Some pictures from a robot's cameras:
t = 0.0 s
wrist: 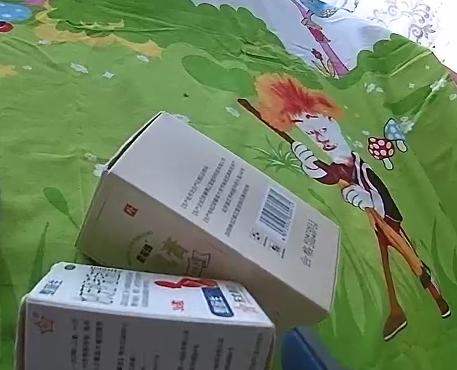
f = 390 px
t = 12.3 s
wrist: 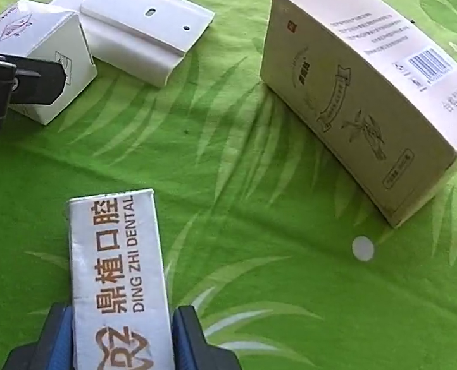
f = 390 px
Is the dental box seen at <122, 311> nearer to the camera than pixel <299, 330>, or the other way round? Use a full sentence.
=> Checking pixel <299, 330> against the dental box seen at <122, 311>, the one with less depth is the dental box seen at <122, 311>.
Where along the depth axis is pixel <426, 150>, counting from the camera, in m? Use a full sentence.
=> The image puts pixel <426, 150> at a depth of 0.120 m.
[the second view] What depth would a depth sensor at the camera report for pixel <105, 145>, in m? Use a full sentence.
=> Pixel <105, 145> lies at roughly 0.161 m from the camera.
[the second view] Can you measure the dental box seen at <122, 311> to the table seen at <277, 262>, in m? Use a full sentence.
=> Measured in 3D, the distance from the dental box seen at <122, 311> to the table seen at <277, 262> is 0.060 m.
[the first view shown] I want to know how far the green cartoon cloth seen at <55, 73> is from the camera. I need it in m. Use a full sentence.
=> The depth of the green cartoon cloth seen at <55, 73> is 0.226 m.
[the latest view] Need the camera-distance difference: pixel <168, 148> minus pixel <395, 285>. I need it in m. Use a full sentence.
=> The depth gap between pixel <395, 285> and the farther pixel <168, 148> is 0.022 m.
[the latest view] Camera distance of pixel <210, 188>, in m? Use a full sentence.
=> The image puts pixel <210, 188> at a depth of 0.154 m.
